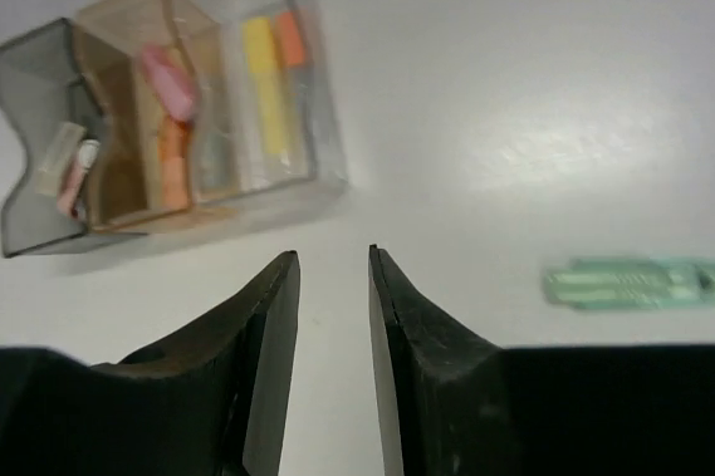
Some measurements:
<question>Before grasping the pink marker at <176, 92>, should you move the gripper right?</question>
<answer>No.</answer>
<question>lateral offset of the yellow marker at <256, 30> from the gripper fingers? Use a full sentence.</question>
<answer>The lateral offset of the yellow marker at <256, 30> from the gripper fingertips is 59 mm left.</answer>
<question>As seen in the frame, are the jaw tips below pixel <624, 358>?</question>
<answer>No.</answer>
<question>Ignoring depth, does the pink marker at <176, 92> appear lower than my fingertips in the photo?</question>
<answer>No.</answer>
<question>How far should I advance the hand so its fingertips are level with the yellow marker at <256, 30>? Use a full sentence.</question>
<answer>Only counting the approach direction, the yellow marker at <256, 30> is forward of the fingertip plane by 233 mm.</answer>
